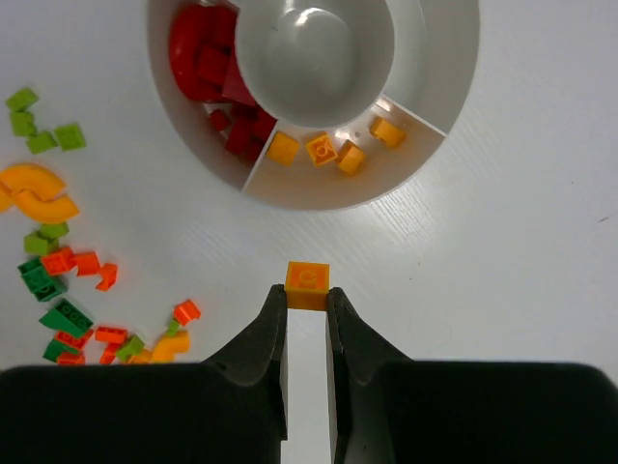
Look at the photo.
(1) which one closer to camera, the spot at (125, 142) or the spot at (426, 301)? Return JSON.
Solution: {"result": "spot at (125, 142)"}
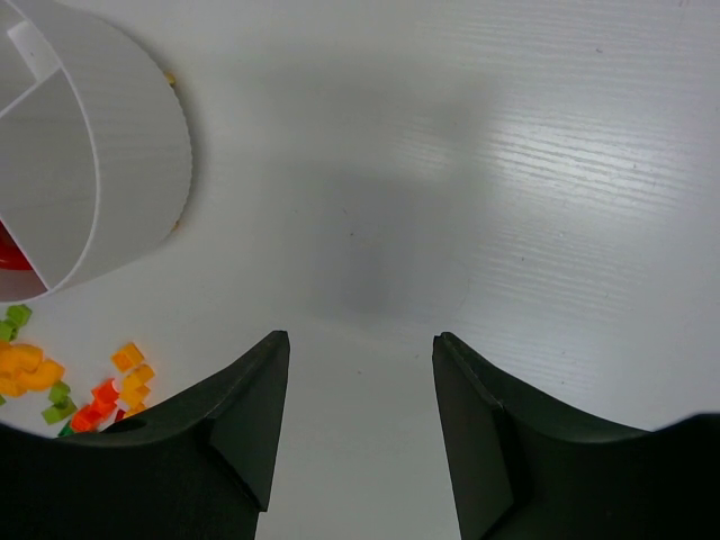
(2) which one closer to camera, the spot at (672, 503) or the spot at (672, 294)? Return JSON.
Solution: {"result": "spot at (672, 503)"}
